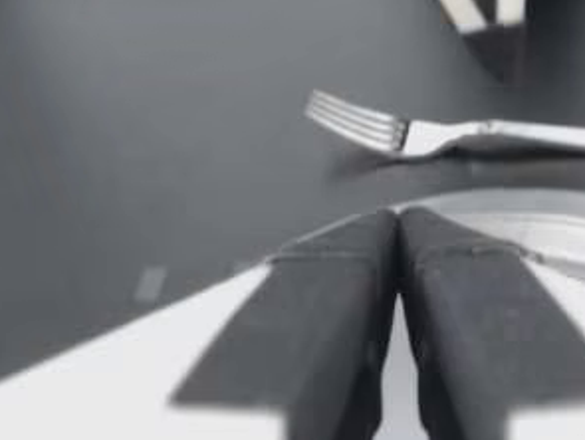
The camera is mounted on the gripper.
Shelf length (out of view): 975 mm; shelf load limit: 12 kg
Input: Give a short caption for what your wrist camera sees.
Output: Gripper near a silver fork
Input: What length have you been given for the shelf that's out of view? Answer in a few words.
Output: 975 mm
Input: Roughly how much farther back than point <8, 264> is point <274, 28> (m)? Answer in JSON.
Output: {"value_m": 0.118}
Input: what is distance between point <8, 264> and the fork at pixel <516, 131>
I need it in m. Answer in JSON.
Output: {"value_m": 0.225}
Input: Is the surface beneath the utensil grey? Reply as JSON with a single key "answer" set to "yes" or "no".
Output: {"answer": "yes"}
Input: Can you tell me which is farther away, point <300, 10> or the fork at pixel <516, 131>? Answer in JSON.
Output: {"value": "point <300, 10>"}
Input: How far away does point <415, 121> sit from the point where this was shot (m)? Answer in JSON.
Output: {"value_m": 0.574}
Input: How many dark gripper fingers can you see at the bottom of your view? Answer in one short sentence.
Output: I can see two dark gripper fingers.
